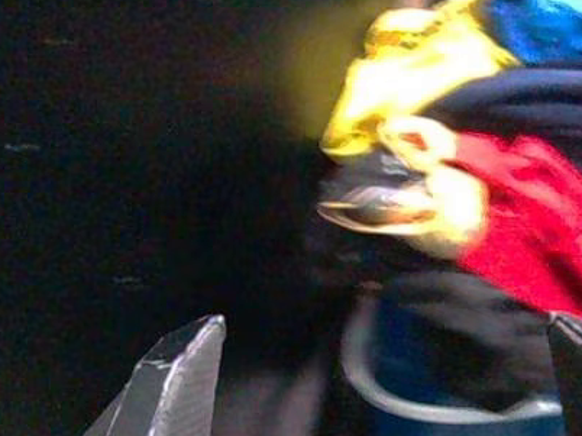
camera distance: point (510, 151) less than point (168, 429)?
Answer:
No.
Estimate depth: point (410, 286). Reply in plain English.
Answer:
It's 32.8 cm away.
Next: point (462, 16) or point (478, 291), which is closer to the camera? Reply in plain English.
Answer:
Going with point (478, 291).
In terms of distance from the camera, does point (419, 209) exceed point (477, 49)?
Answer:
No.
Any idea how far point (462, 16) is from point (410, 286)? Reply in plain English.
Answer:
Around 34.8 cm.
